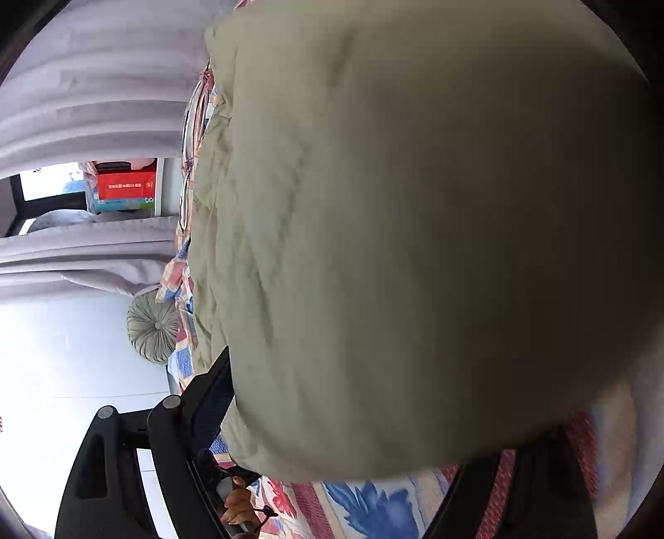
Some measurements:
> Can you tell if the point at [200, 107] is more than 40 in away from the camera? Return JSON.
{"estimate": false}
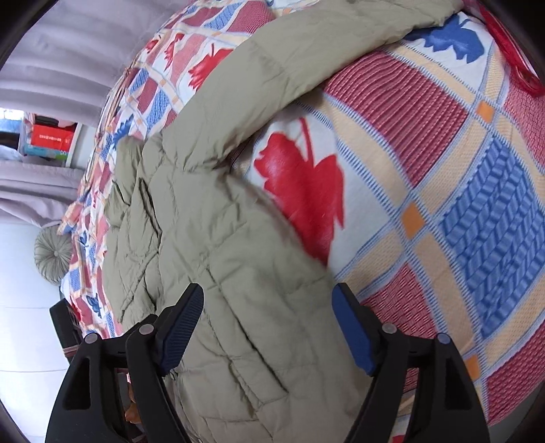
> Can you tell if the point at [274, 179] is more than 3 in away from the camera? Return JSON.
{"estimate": true}
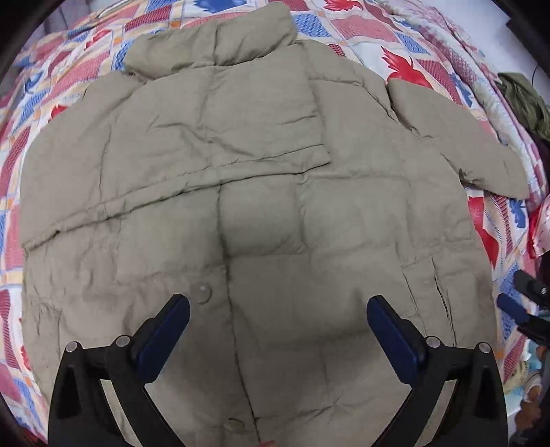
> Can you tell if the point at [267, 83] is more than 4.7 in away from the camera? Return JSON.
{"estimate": true}
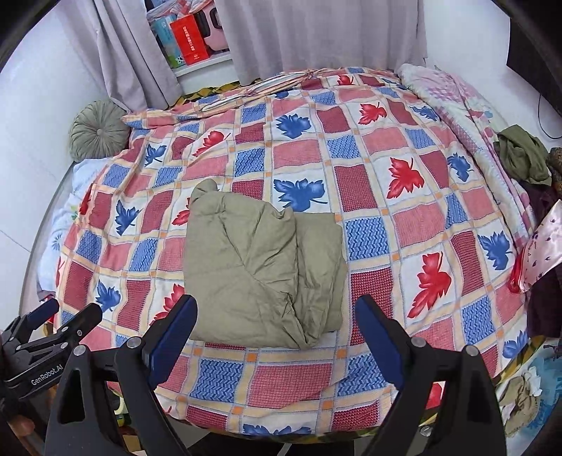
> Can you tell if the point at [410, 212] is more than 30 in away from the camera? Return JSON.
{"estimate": false}
